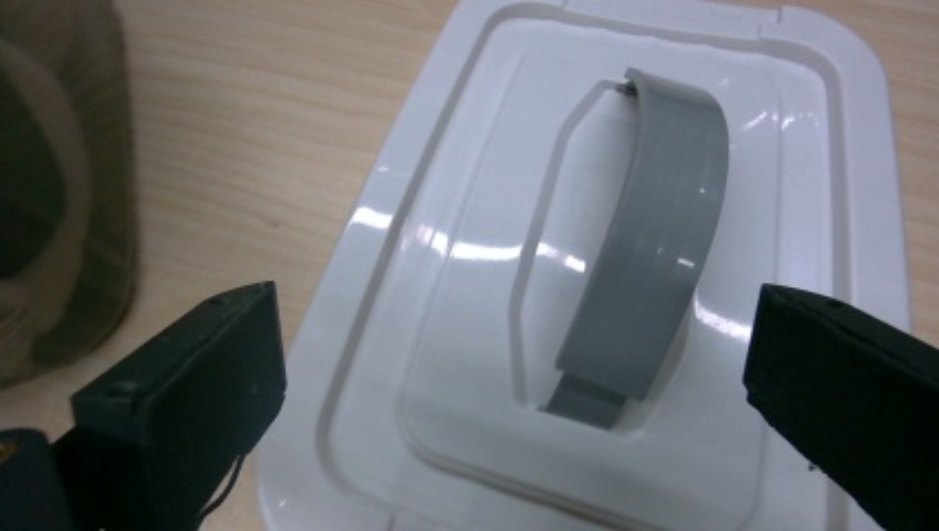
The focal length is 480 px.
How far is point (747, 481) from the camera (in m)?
0.13
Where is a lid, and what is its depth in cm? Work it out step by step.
Position in the image: (444, 288)
Edges: (328, 265), (904, 265)
Size in the image = 904 − 328 = 576 px
Physical size ≈ 18.1 cm
Depth = focal length × physical size / size in the image = 480 × 18.1 / 576 = 15.1 cm
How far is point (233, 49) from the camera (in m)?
0.22
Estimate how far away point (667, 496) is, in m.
0.13
